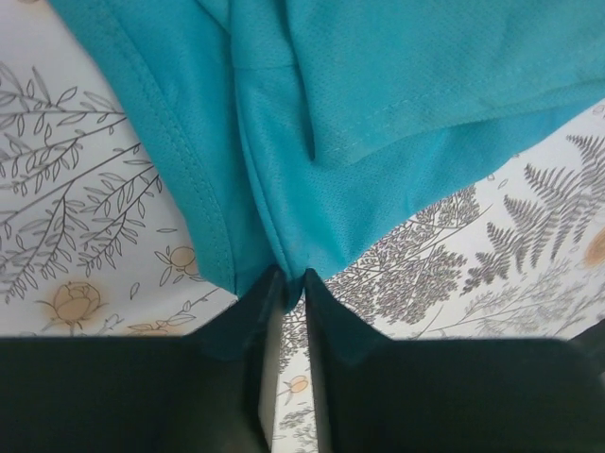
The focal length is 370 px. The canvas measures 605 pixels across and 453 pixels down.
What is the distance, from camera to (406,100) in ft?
0.421

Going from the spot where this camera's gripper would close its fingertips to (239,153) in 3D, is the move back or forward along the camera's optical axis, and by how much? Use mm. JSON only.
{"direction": "back", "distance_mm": 19}

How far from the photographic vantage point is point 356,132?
0.128 m

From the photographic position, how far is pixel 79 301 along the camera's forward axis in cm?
14.5

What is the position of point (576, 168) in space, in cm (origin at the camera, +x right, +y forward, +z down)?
(17.0, 22.1, -3.7)

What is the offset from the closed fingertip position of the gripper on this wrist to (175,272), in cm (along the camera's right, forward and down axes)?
(-4.8, 0.5, 0.0)

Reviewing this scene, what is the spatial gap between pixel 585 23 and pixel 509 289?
18.2 cm

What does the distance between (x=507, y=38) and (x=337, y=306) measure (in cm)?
10.6

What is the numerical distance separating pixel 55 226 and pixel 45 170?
2.1 centimetres

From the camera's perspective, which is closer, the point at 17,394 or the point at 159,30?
the point at 17,394

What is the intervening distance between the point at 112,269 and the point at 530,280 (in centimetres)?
27.1

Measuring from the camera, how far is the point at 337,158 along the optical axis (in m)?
0.131

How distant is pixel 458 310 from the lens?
0.815 ft

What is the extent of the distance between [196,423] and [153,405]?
0.012 m

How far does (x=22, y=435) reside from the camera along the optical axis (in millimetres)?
29

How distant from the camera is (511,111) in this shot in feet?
0.467

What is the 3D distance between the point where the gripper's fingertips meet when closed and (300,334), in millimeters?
65

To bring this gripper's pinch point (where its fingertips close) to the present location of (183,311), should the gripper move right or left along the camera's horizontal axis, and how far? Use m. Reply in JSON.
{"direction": "left", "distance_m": 0.048}

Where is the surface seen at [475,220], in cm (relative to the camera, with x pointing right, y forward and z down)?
(10.2, 20.9, -0.5)

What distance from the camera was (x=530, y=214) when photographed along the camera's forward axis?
0.226m

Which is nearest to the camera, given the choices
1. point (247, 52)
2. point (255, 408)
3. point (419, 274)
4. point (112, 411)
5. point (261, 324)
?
point (112, 411)

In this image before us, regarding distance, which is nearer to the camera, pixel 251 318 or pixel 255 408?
pixel 255 408

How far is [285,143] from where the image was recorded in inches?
5.00

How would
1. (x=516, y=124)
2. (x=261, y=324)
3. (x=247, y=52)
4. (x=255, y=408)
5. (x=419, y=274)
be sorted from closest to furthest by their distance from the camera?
1. (x=255, y=408)
2. (x=261, y=324)
3. (x=247, y=52)
4. (x=516, y=124)
5. (x=419, y=274)

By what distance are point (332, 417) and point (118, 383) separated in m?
0.040

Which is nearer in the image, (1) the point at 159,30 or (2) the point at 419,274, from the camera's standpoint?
(1) the point at 159,30

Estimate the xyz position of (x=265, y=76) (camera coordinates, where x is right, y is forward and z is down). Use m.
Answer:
(-0.009, 0.115, -0.048)
